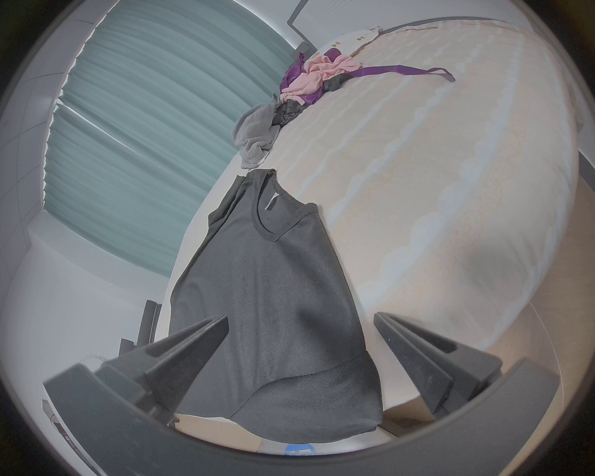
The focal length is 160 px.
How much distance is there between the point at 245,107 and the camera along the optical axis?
47.08 inches

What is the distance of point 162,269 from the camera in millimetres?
2015

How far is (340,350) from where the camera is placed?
0.273 ft

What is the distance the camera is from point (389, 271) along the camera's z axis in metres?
0.090

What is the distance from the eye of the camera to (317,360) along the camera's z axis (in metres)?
0.089

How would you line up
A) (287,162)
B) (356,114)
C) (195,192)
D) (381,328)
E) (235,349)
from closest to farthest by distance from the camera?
(381,328) → (235,349) → (356,114) → (287,162) → (195,192)

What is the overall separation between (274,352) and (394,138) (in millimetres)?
228

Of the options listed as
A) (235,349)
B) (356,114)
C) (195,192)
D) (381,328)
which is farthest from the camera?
(195,192)

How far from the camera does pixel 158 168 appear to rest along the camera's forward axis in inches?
48.91

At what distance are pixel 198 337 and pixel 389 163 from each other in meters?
0.184

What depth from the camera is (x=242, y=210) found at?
0.315 meters

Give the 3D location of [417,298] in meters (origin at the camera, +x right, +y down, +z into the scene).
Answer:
(0.066, 0.033, 0.073)

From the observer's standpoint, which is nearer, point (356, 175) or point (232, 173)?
point (356, 175)

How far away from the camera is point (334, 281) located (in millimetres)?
108

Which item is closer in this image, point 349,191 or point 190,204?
point 349,191

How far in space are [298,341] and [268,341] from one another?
0.123ft

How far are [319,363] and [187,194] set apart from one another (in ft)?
6.466

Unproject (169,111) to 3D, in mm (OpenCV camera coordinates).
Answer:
(-1157, -1146, 973)

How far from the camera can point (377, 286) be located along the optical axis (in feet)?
0.303

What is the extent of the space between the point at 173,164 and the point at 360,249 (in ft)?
6.229

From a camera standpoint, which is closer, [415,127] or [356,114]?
[415,127]

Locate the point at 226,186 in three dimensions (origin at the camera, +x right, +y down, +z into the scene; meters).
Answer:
(-0.316, -0.228, 0.660)

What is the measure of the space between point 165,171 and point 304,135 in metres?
1.762
